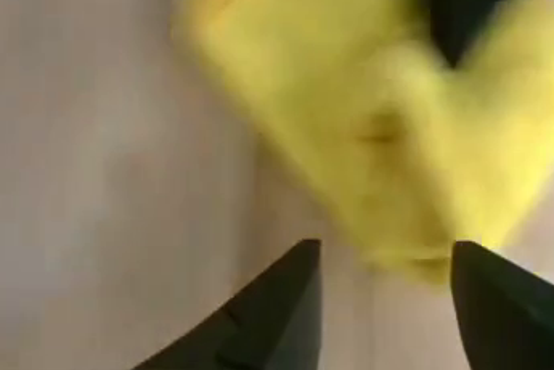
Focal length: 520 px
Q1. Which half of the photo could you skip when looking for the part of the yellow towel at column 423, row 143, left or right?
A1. left

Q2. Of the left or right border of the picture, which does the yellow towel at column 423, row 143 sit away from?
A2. left

